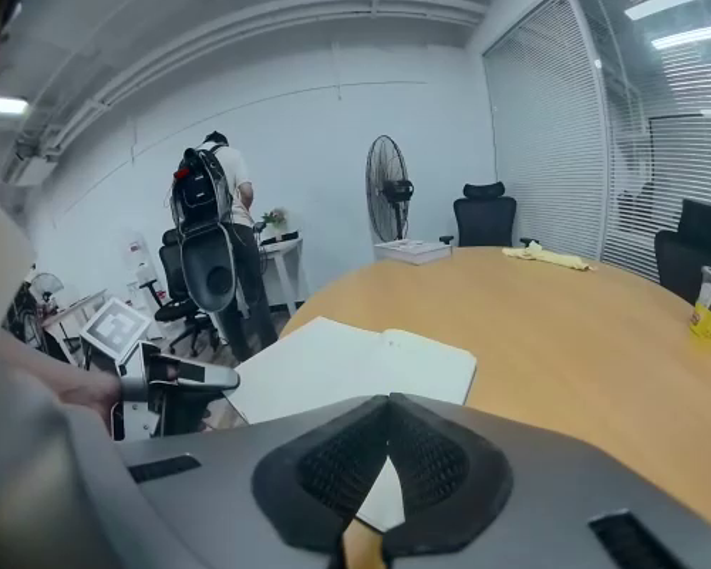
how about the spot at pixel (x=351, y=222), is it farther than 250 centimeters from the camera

nope

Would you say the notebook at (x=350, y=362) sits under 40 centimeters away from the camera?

yep

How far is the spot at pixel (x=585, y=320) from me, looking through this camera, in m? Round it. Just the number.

0.24

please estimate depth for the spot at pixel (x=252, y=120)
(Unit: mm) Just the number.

1704

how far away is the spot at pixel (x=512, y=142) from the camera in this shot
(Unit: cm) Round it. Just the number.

125

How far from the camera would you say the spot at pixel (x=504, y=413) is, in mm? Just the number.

164

